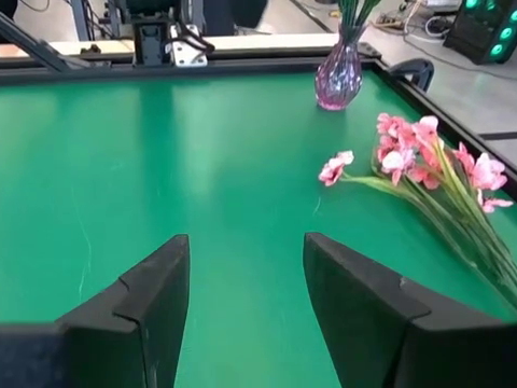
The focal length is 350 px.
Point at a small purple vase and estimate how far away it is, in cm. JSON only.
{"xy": [339, 71], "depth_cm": 45.5}
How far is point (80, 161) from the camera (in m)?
0.399
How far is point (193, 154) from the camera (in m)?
0.409
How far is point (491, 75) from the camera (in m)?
2.490
